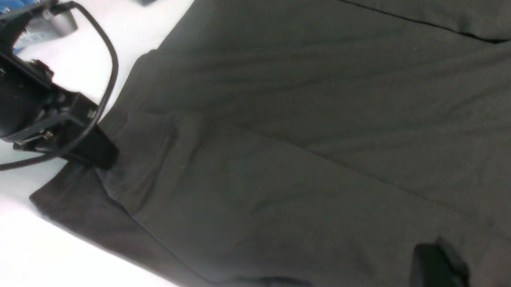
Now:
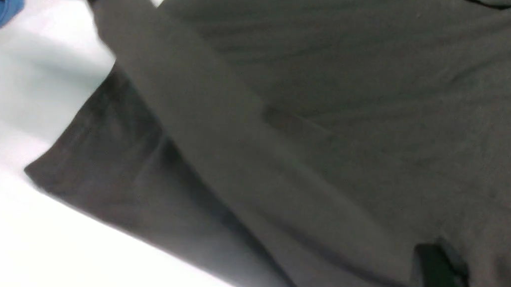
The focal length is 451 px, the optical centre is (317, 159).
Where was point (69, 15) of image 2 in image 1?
[81, 48]
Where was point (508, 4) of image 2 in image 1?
[502, 38]
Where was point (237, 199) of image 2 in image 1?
[239, 227]
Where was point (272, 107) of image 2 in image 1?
[274, 137]
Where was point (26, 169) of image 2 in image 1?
[30, 197]
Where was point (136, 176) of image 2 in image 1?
[140, 205]
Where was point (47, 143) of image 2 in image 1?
[52, 172]
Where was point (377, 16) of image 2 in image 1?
[375, 50]
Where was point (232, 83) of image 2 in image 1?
[235, 114]
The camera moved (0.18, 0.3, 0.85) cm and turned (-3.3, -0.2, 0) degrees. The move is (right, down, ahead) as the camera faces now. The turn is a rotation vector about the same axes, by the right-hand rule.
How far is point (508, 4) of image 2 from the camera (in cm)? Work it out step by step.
In image 1: (502, 38)
Lens distortion: small
Corrected for the turn = (502, 38) rotated by (3.3, 0.2, 0) degrees = (507, 9)
Shift in y = 9 - 4 = 5 px, too small to triangulate
Depth ~ 43.0 cm
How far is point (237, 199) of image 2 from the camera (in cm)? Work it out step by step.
In image 1: (239, 227)
Lens distortion: small
Corrected for the turn = (239, 227) rotated by (3.3, 0.2, 0) degrees = (241, 201)
Shift in x = 241 - 237 = 4 px, too small to triangulate
Depth ~ 39.4 cm
